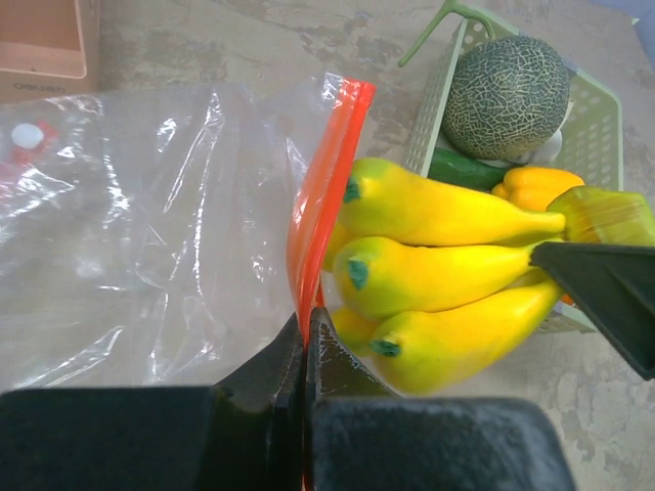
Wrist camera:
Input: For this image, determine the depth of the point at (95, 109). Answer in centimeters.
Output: 31.7 cm
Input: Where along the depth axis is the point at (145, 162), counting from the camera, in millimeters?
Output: 316 mm
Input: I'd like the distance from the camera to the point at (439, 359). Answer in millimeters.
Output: 179 mm
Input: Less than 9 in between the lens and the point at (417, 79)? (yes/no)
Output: no
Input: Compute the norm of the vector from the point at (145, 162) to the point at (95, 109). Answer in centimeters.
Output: 5.9 cm
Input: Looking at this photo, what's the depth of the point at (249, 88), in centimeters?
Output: 38.0 cm
